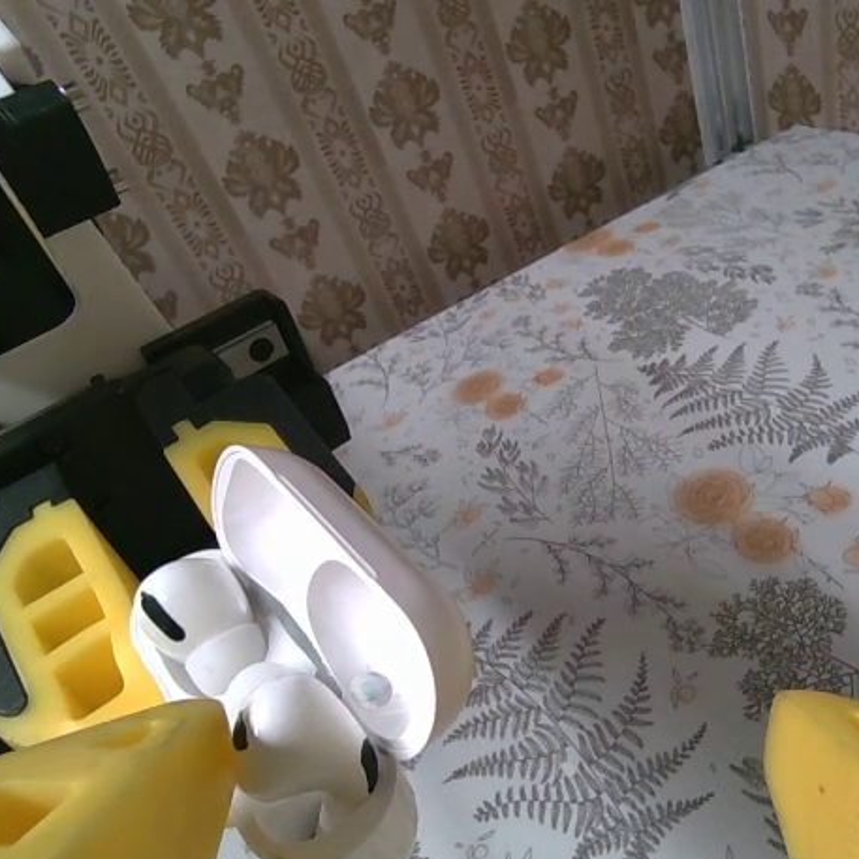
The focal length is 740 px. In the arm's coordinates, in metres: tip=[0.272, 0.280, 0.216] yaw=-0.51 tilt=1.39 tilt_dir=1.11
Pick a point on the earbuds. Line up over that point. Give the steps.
Earbuds: pixel (288, 734)
Going straight down, the gripper lands at: (501, 730)
Error right in the image ≈ -0.026 m
Error up in the image ≈ 0.000 m
Image right, in the arm's axes = (cos(yaw), sin(yaw)) = (cos(-0.51), sin(-0.51)) = (0.873, -0.488)
Image up, in the arm's axes = (-sin(yaw), cos(yaw)) = (0.488, 0.873)
Move = error right × image right + error up × image up = -0.026 × (0.873, -0.488) + 0.000 × (0.488, 0.873) = (-0.023, 0.013) m
Target = tip + move = (0.272, 0.280) + (-0.023, 0.013) = (0.249, 0.293) m
Length of the move = √((-0.023)² + 0.013²) = 0.026 m
Lined up before moving (within 0.02 m)? 0.026 ≥ 0.02, so no
